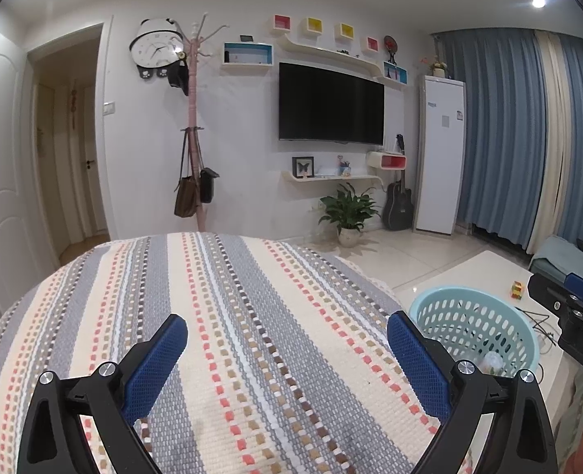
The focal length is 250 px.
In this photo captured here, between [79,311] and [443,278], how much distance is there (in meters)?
1.138

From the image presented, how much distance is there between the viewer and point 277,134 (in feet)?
5.875

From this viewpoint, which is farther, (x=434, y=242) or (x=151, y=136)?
(x=434, y=242)

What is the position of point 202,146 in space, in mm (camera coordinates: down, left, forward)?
(-636, 617, 1594)

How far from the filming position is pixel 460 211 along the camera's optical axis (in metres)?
2.393

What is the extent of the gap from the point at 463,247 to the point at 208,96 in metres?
2.637

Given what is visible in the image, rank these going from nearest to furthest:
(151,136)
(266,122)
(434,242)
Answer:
(151,136), (266,122), (434,242)

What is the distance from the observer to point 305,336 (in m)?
0.223

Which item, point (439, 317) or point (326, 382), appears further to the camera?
point (439, 317)

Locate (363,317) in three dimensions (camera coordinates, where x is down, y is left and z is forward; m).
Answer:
(0.082, -0.074, 0.242)

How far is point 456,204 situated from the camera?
2203 mm

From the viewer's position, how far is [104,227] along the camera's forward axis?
8.453 feet

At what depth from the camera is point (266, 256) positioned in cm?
35.7

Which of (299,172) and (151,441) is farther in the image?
(299,172)

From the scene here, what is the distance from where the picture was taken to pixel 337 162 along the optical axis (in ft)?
6.880

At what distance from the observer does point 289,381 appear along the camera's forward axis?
176 millimetres

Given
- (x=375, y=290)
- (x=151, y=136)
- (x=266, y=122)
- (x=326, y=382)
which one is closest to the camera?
(x=326, y=382)

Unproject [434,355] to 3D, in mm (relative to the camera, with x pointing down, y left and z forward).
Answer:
(42, -52, 72)

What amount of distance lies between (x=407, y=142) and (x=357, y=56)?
1071 mm

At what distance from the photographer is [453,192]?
7.160ft

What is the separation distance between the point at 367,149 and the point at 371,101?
46.1 centimetres

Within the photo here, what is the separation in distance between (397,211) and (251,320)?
99.80 inches

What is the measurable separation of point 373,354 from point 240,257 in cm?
22.8
